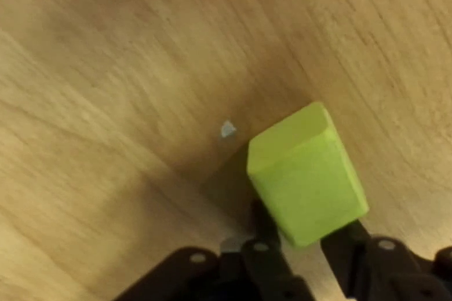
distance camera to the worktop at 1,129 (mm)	146
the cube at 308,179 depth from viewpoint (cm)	13.1
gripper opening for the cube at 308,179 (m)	0.030
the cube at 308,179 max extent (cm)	4.2
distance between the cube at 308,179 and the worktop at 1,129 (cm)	10.5
